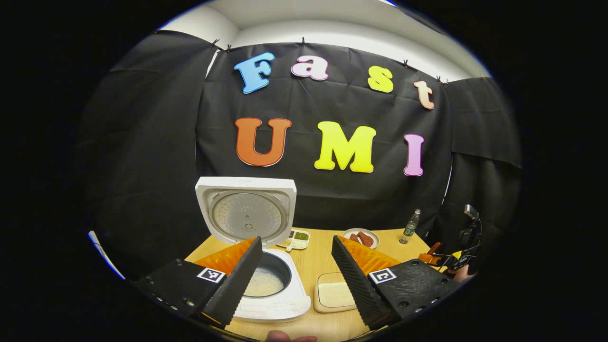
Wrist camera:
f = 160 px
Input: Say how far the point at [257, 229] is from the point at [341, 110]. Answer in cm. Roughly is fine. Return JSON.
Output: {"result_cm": 73}
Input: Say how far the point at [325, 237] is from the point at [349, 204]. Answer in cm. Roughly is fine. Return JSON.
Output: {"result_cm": 26}
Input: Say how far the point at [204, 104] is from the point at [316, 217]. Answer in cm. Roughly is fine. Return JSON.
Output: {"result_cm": 102}
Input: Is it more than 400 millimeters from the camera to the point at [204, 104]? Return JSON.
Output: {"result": true}
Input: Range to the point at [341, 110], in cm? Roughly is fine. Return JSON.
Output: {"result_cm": 73}
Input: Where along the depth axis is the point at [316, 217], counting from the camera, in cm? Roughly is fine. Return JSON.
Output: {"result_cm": 82}
